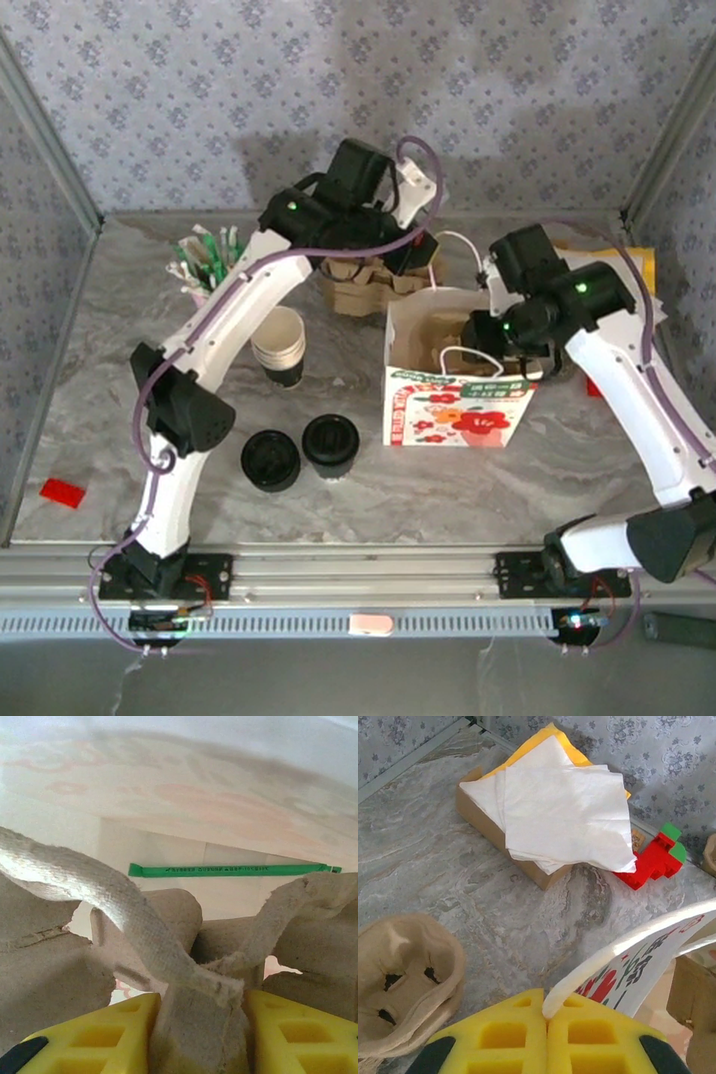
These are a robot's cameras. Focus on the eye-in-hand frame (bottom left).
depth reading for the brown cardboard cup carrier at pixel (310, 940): 11.4 centimeters
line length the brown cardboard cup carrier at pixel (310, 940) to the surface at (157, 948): 7.6 centimeters
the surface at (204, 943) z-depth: 12.0 centimeters
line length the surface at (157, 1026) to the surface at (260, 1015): 2.6 centimeters
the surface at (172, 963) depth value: 6.5 centimeters
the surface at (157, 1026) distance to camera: 7.0 centimeters
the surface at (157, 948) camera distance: 6.5 centimeters
